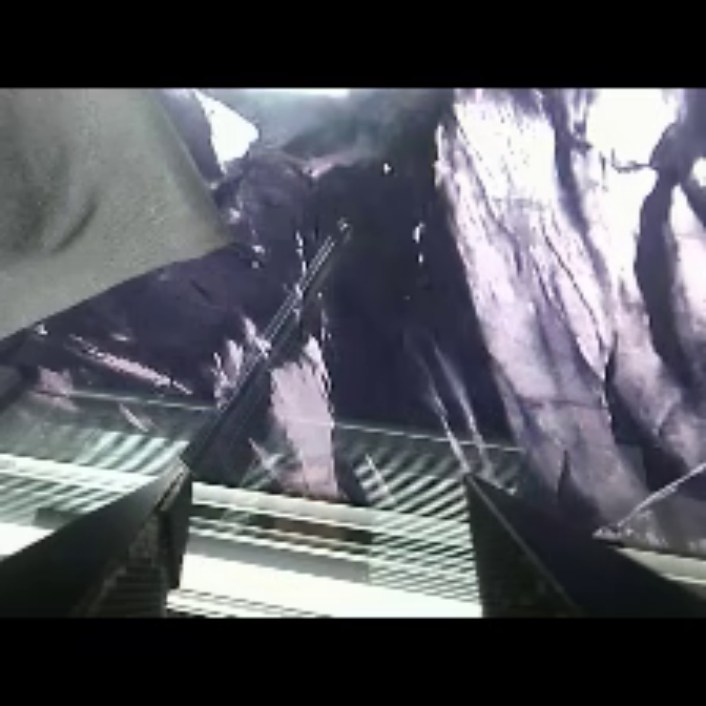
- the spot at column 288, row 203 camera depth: 27 centimetres
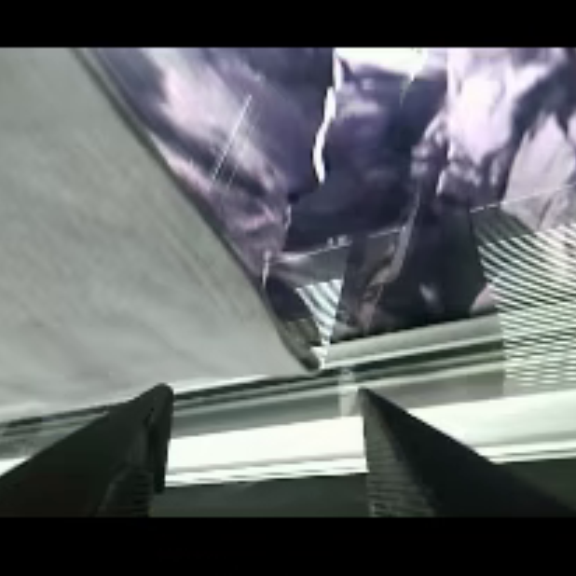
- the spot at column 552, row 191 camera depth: 20 centimetres
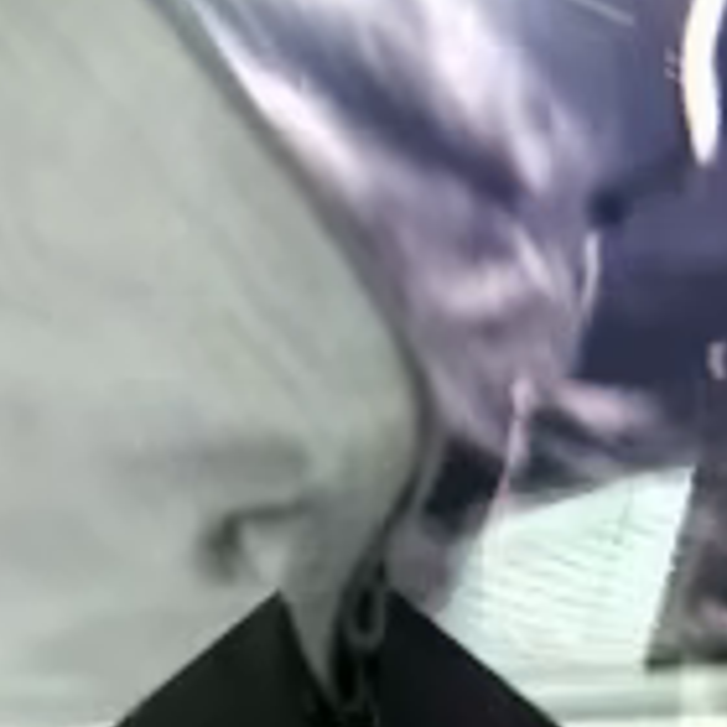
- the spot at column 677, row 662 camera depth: 18 centimetres
